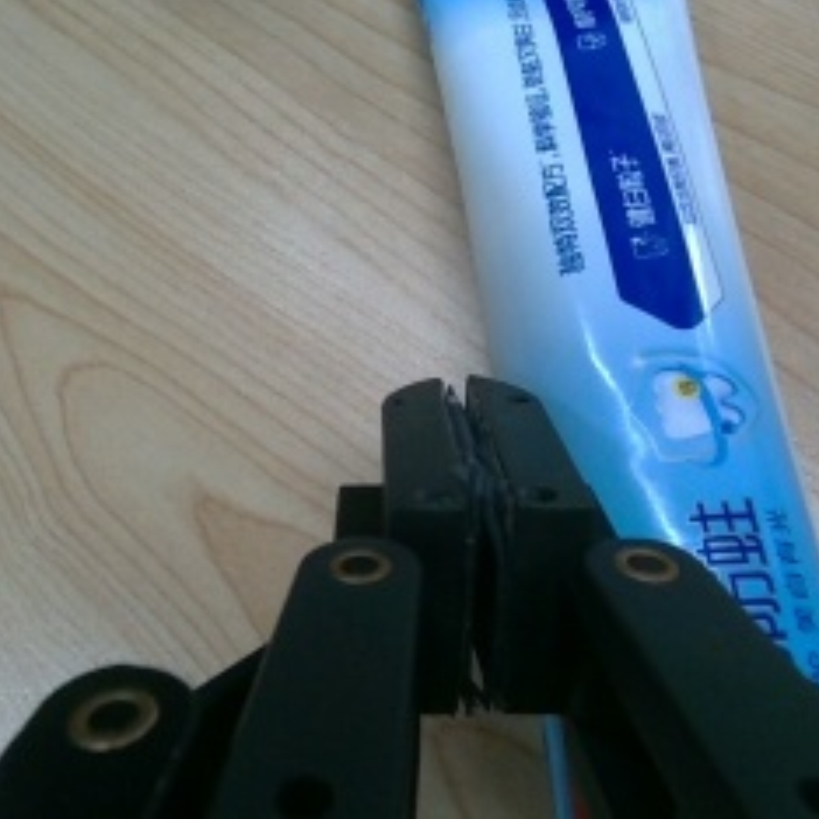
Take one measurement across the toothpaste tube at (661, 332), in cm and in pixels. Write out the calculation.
Real size ≈ 3.6 cm
Endpoints: (499, 373), (753, 309)
Apparent size = sqrt((753 - 499)^2 + (373 - 309)^2) = 262 px
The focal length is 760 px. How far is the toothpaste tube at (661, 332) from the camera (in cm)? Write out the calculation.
Distance from the camera = focal length * real size / apparent size = 760 * 3.6 / 262 = 10.4 cm
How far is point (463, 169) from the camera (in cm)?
13.8
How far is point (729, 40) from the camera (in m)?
0.16
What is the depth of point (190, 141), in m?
0.17
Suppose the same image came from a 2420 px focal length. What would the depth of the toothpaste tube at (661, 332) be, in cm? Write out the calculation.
Distance from the camera = focal length * real size / apparent size = 2420 * 3.6 / 262 = 33.3 cm
